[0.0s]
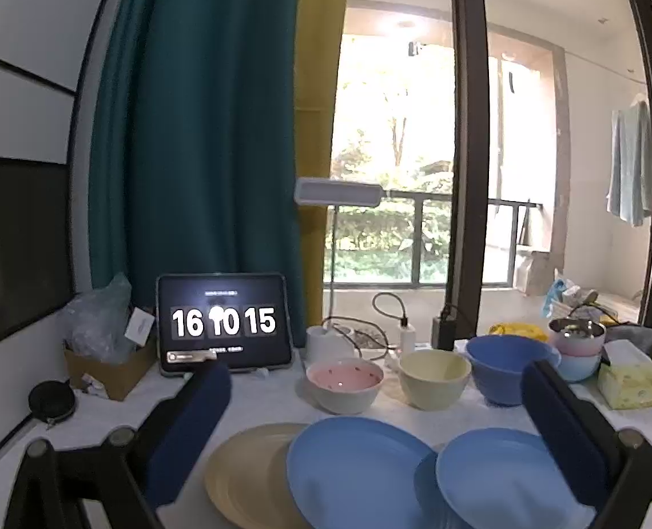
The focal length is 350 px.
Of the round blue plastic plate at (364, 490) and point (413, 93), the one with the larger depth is point (413, 93).
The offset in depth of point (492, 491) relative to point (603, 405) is -0.126 m.
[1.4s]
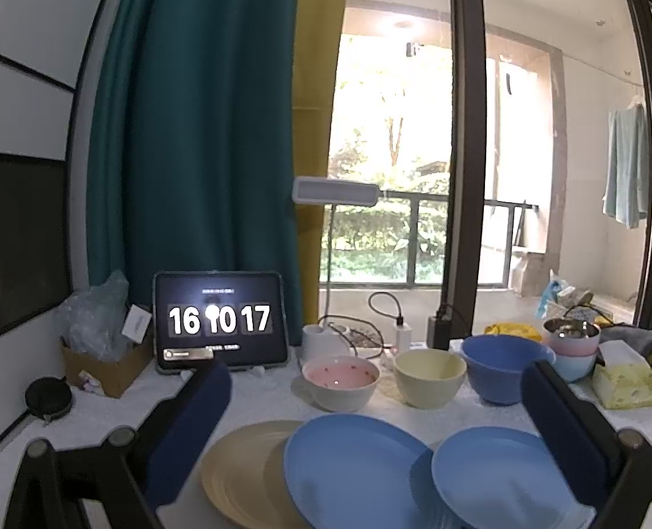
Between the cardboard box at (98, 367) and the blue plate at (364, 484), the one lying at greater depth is the cardboard box.
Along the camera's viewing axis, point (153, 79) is 0.548 m out.
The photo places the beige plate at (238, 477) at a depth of 0.341 m.
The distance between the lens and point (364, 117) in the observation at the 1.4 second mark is 1.999 m.
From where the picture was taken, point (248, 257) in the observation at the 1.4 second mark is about 0.667 m away.
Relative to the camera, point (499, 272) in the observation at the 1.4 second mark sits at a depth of 2.386 m.
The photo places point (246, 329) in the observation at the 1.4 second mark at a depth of 0.625 m.
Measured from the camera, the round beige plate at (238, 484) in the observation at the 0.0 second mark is 0.331 m away.
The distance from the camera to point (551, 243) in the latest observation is 2.158 m.
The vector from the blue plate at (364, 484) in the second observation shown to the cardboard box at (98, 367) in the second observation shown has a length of 0.419 m.
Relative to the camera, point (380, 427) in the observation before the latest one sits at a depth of 0.374 m.
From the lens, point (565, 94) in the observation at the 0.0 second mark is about 1.910 m away.
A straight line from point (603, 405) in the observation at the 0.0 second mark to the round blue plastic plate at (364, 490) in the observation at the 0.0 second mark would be 0.441 m long.
